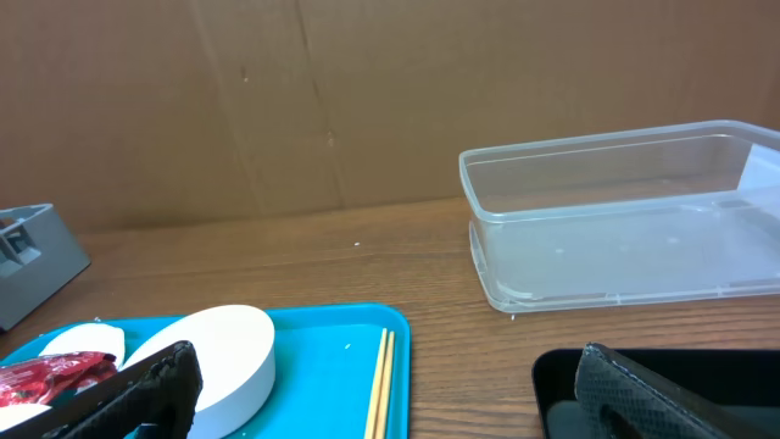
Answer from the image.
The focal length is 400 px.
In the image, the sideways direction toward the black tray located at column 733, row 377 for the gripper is right.
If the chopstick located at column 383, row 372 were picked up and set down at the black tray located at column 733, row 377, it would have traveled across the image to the right.
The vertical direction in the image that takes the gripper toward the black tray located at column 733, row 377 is down.
